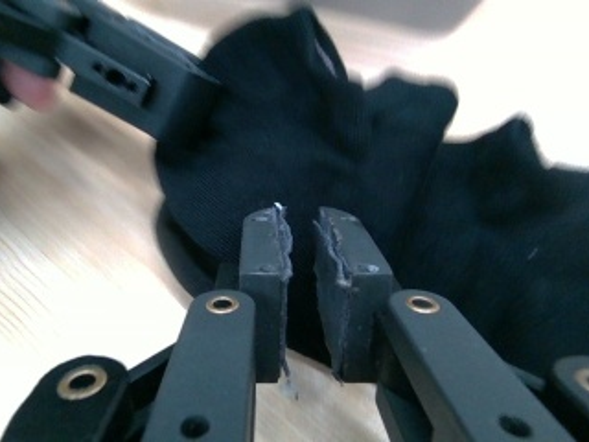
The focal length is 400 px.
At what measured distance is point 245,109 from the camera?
11.1 centimetres

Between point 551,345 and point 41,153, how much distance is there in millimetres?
193

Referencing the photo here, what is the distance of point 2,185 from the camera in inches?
6.37

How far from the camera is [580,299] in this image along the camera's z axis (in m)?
0.09

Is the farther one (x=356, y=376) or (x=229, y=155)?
(x=229, y=155)

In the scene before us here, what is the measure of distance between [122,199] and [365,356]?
11.1 cm

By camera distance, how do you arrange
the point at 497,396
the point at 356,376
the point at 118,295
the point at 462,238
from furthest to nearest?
the point at 118,295, the point at 462,238, the point at 356,376, the point at 497,396

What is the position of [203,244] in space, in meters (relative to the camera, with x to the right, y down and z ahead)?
(-0.025, 0.006, 0.107)

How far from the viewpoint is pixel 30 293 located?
5.15 inches

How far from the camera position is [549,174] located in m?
0.11

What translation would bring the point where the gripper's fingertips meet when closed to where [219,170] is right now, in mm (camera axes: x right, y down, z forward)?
(-22, -21, 0)

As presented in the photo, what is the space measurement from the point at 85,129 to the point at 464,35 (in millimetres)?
167

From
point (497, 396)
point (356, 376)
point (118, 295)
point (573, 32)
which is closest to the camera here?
point (497, 396)

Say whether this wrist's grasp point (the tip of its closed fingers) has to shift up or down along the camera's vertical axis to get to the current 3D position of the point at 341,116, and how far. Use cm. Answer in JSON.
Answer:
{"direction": "up", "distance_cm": 3.5}

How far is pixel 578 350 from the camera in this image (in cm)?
8.7

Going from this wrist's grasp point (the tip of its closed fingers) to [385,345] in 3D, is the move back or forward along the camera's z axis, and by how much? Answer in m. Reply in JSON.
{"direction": "back", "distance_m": 0.042}

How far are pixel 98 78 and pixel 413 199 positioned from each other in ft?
0.27

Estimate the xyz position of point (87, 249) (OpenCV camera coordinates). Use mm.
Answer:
(-74, 10, 138)

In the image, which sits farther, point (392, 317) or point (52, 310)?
point (52, 310)

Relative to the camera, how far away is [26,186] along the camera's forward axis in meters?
0.16

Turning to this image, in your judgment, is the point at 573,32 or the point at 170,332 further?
the point at 573,32

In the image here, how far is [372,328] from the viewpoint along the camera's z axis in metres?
0.07

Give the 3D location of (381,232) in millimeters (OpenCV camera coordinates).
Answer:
(22, 3, 103)

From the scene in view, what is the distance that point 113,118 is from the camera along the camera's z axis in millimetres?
174

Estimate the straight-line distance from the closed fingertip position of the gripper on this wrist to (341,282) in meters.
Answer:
0.04

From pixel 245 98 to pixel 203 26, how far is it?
117mm

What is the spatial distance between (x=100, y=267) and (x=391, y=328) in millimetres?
105
